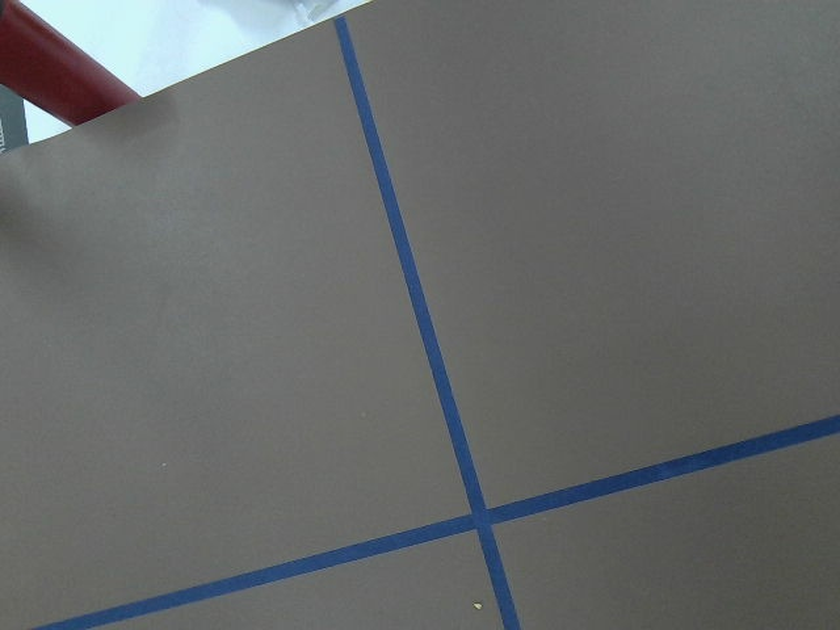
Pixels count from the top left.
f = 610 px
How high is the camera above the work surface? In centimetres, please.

39.6 cm

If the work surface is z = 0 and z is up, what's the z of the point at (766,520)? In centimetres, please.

0.0 cm

